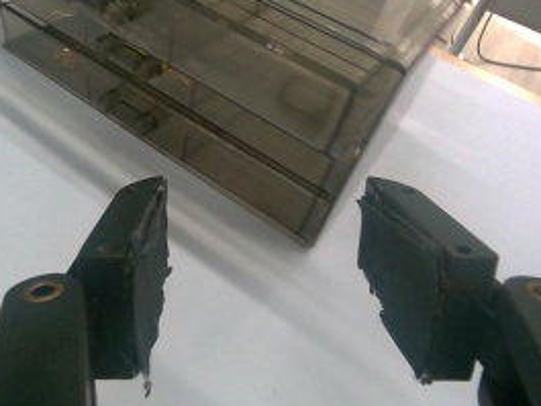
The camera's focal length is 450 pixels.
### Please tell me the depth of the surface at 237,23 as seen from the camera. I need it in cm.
around 17.0 cm

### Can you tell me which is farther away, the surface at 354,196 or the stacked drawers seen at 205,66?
the surface at 354,196

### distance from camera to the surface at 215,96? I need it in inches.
around 7.8 in

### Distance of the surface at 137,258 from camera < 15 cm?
yes

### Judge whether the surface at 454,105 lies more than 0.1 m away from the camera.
yes

